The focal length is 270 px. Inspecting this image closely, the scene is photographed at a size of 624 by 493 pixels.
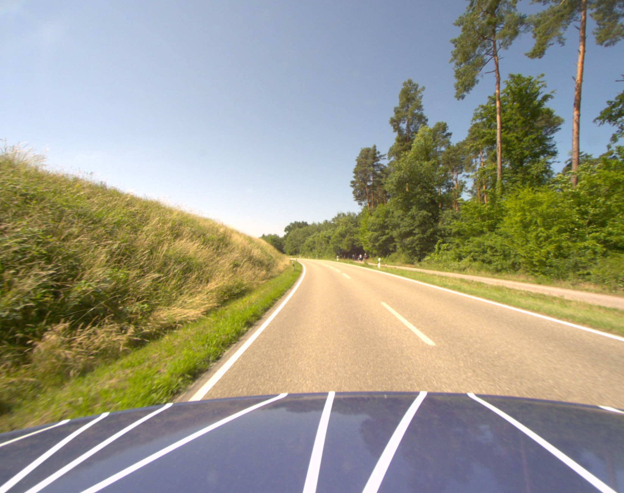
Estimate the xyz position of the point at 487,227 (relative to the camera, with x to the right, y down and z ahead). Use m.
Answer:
(15.42, -1.68, 22.60)

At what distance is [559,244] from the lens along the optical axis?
46.9 feet

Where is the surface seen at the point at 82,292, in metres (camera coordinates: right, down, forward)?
(-4.37, 0.90, 5.54)

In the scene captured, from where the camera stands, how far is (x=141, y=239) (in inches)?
395

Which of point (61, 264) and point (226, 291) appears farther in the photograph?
point (226, 291)

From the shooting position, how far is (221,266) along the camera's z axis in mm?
12968

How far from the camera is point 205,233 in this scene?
722 inches

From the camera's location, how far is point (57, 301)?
581cm

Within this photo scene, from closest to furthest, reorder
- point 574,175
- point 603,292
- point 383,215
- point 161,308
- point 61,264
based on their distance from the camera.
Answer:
1. point 61,264
2. point 161,308
3. point 603,292
4. point 574,175
5. point 383,215

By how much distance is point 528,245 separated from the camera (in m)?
15.7

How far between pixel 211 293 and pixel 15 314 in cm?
469

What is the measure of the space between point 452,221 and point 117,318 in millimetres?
27567

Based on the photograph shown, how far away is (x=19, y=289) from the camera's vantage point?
5065 millimetres

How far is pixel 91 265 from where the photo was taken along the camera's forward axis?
691cm

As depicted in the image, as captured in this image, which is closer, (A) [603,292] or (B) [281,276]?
(A) [603,292]

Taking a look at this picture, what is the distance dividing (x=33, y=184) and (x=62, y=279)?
4.23 meters

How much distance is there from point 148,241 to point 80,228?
1961 millimetres

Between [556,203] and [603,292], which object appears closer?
[603,292]

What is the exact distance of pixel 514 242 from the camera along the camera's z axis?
1845cm

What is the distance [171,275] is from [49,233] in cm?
281

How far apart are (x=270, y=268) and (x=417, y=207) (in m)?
19.1

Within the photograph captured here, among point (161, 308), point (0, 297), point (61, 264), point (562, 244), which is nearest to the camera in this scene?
point (0, 297)

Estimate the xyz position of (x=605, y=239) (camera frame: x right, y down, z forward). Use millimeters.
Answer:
(16623, -391, 14080)
